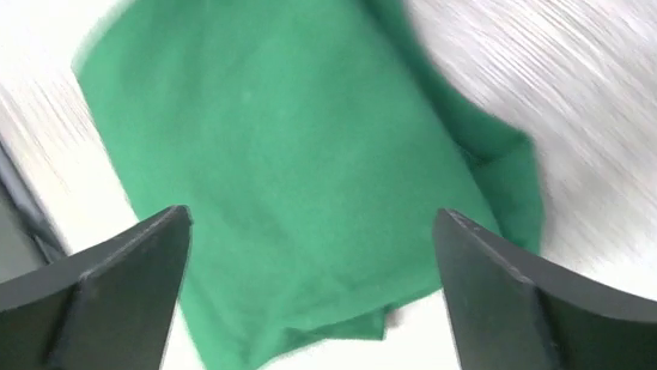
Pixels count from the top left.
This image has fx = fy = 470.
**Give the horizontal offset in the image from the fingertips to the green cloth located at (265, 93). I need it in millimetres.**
29 millimetres left.

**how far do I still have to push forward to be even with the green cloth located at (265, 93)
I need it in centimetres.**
Approx. 12.1 centimetres.

